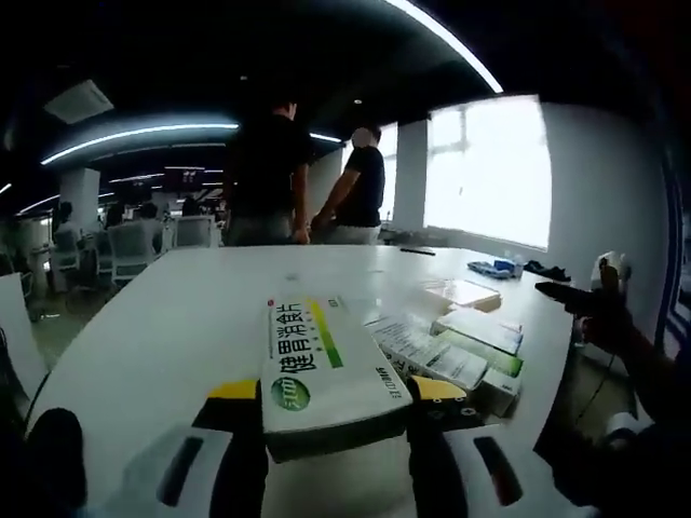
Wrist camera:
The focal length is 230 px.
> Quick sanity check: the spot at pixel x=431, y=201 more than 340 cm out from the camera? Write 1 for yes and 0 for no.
0
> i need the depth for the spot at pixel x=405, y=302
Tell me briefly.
About 45.2 cm from the camera.
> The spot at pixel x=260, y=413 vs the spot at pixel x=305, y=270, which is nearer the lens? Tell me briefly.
Going with the spot at pixel x=260, y=413.
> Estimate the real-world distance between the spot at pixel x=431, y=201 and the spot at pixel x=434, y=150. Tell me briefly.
I get 69.3 cm.
